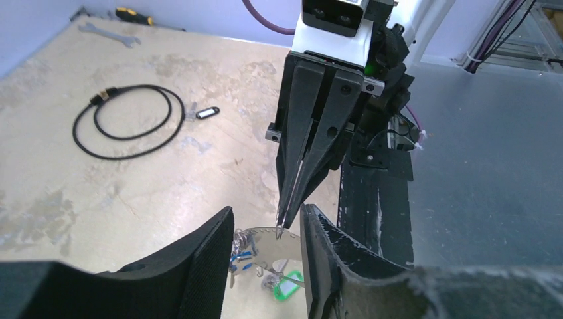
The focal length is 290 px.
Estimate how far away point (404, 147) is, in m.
0.532
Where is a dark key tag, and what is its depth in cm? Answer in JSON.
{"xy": [207, 112], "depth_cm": 55.5}
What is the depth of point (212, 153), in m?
0.503
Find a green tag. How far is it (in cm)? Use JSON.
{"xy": [286, 286], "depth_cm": 37.6}
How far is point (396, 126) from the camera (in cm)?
55.7
